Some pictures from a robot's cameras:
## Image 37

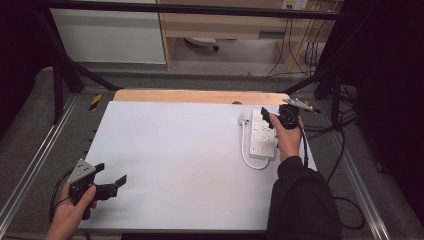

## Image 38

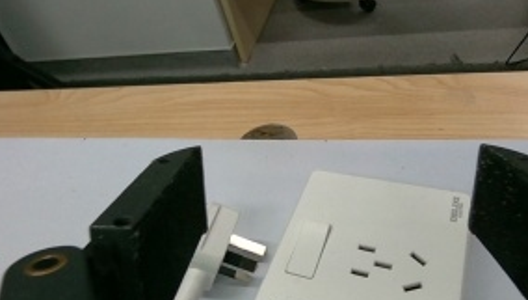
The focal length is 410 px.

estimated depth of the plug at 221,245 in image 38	20.1 cm
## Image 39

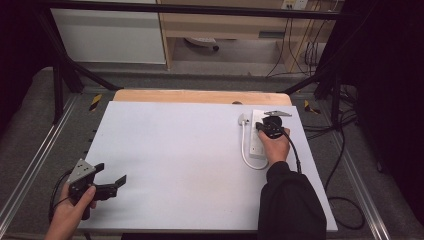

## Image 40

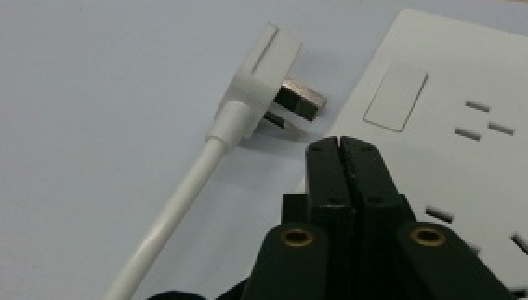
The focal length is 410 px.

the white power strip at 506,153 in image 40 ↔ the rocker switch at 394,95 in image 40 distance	4.1 cm
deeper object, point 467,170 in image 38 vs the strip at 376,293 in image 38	Point 467,170 in image 38
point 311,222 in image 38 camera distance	20.3 cm
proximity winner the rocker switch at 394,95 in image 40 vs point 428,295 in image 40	Point 428,295 in image 40
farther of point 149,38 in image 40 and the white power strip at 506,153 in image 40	Point 149,38 in image 40
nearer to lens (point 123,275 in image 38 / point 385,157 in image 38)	Point 123,275 in image 38
